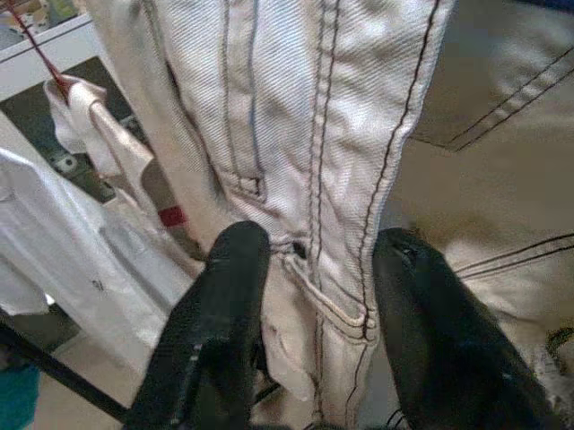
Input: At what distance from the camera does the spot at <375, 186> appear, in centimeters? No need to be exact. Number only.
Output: 9
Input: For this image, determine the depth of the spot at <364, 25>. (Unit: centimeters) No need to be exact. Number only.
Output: 7
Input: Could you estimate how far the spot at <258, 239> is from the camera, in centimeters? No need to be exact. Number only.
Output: 9
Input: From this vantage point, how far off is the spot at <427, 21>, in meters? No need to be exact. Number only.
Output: 0.06
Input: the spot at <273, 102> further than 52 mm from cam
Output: Yes.
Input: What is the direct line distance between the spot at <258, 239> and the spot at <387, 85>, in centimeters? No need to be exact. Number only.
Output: 5
